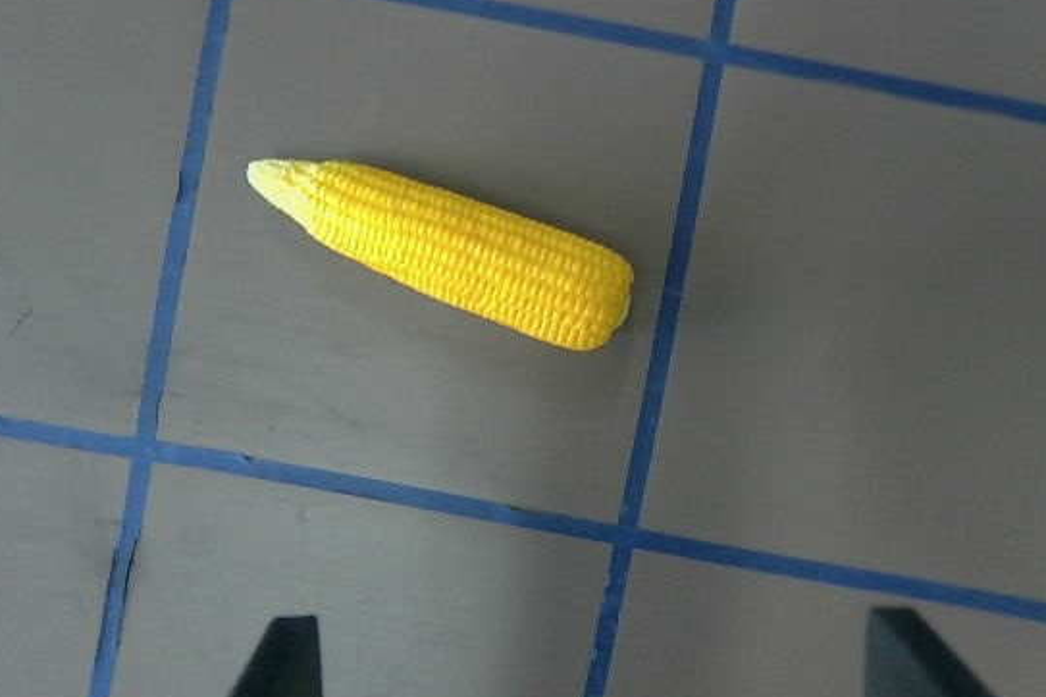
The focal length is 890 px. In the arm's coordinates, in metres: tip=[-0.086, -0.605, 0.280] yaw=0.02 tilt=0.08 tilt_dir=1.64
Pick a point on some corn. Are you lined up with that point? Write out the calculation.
Corn: at (521, 272)
Where the gripper would land: (544, 418)
Error right in the image ≈ -0.011 m
Error up in the image ≈ 0.070 m
Image right, in the arm's axes = (cos(yaw), sin(yaw)) = (cos(0.02), sin(0.02)) = (1.000, 0.020)
Image up, in the arm's axes = (-sin(yaw), cos(yaw)) = (-0.020, 1.000)
Move = error right · image right + error up · image up = -0.011 · (1.000, 0.020) + 0.070 · (-0.020, 1.000) = (-0.012, 0.070) m
Goal = tip + move = (-0.086, -0.605) + (-0.012, 0.070) = (-0.098, -0.535) m
Length of the move = √((-0.012)² + 0.070²) = 0.071 m
Lined up (within 0.02 m)? 0.071 ≥ 0.02, so no
